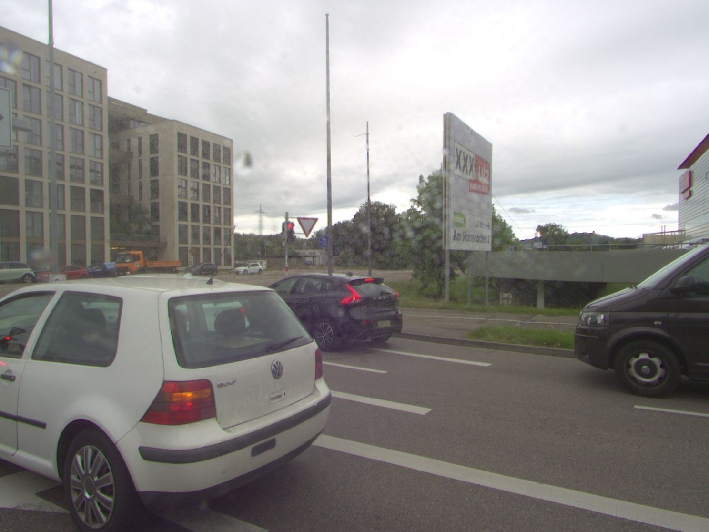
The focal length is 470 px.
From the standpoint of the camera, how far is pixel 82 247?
2283 inches

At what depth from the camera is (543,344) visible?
909cm

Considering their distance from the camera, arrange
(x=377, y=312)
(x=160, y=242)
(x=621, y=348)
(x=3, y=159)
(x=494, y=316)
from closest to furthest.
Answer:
(x=621, y=348), (x=377, y=312), (x=494, y=316), (x=3, y=159), (x=160, y=242)

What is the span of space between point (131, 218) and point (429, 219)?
6361 cm

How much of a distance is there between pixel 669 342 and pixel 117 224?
7383 cm

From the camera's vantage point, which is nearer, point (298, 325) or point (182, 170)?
point (298, 325)

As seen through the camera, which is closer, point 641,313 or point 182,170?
point 641,313

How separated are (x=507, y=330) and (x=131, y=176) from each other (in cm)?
8006

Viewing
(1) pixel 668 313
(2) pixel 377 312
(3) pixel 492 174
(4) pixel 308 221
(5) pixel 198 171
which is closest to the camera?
(1) pixel 668 313

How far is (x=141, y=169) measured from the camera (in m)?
75.8

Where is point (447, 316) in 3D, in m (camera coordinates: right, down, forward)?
(2.57, 1.35, 13.25)

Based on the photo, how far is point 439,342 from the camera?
32.9 ft

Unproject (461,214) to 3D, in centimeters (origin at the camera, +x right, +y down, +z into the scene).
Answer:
(360, -169, 1611)

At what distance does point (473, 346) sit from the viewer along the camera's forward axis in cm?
957

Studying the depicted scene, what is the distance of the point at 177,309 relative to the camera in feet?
8.92

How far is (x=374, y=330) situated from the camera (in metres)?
8.61

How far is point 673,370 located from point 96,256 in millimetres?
66148

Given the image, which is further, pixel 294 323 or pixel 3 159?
pixel 3 159

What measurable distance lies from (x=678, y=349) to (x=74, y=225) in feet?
212

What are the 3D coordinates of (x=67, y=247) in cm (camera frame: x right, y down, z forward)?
(-3575, -221, 5609)

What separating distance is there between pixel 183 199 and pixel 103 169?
561 inches

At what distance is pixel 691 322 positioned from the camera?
18.9 feet

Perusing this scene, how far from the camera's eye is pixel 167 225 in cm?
7314
